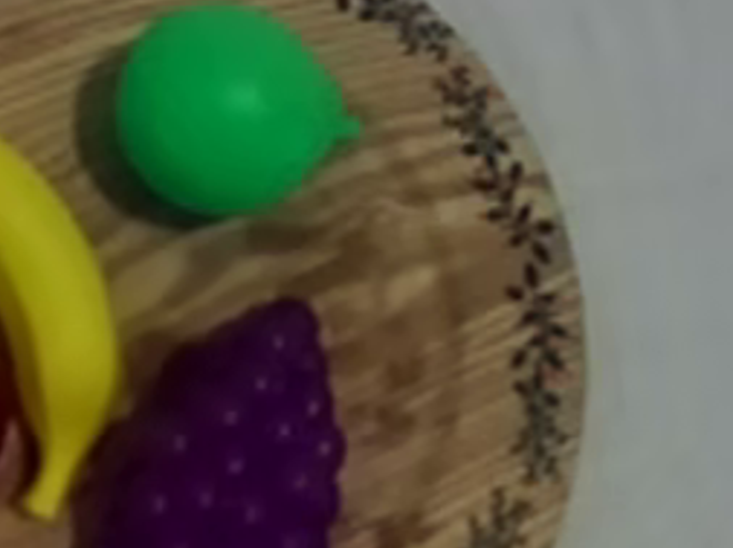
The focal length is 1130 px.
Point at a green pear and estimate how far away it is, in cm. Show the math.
Position in the image: (221, 108)
Endpoints: (148, 27), (293, 193)
Span in pixels = sqrt((293 - 148)**2 + (193 - 27)**2) = 220 px
Real span ~ 7.1 cm
Depth = focal length * real span / span in pixels = 1130 * 7.1 / 220 = 36.5 cm
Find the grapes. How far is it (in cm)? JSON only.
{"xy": [210, 488], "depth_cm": 32.9}
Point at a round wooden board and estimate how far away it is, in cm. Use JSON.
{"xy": [444, 256], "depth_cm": 41.3}
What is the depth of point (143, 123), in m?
0.340
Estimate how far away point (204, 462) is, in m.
0.331
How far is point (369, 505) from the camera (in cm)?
39.6
